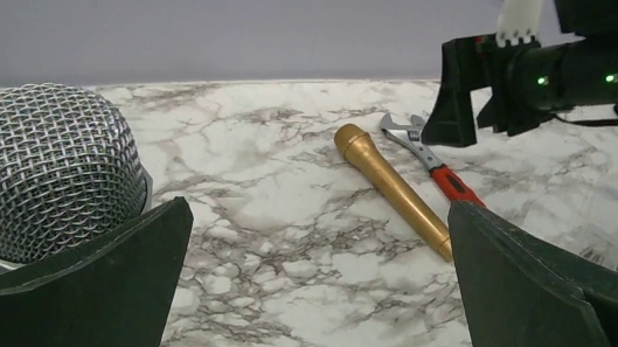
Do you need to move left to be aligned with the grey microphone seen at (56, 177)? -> yes
